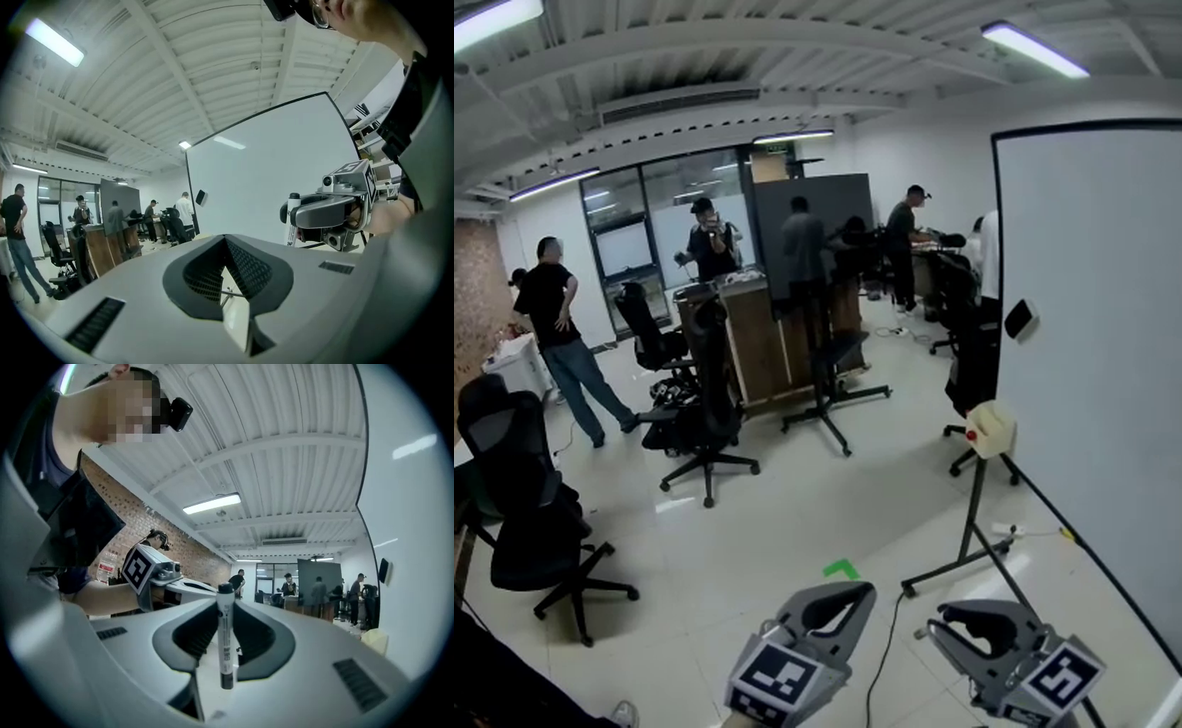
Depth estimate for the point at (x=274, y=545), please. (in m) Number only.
3.22
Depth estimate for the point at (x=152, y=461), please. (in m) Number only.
1.42
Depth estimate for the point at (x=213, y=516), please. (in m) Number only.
2.86
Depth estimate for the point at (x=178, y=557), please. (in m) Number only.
2.66
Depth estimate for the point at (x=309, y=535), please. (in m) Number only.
3.04
